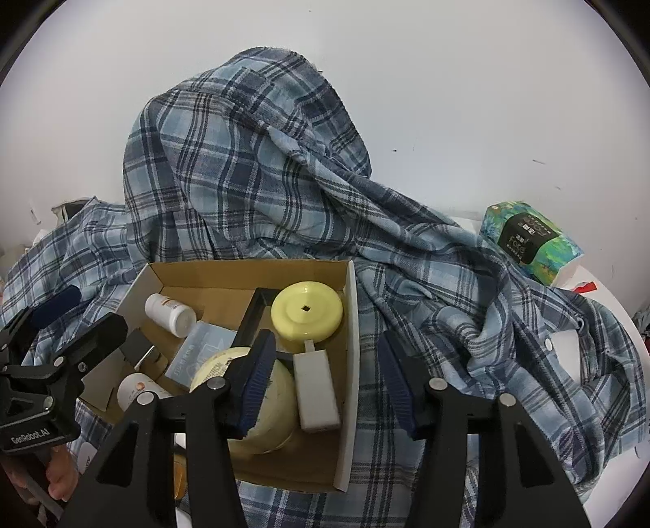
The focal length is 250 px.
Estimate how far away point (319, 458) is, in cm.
13.6
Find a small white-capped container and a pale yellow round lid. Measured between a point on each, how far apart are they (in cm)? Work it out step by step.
Small white-capped container: pixel (170, 314), depth ≈ 20.0 cm
Pale yellow round lid: pixel (308, 310), depth ≈ 19.9 cm
Difference in the image plane ≈ 13.1 cm
Depth difference = 20.0 − 19.9 = 0.1 cm
Straight-line distance = √(difference in the image plane² + depth difference²) = √(13.1² + 0.1²) = 13.1 cm
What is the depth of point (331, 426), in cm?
12.2
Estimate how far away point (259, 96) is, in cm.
14.9
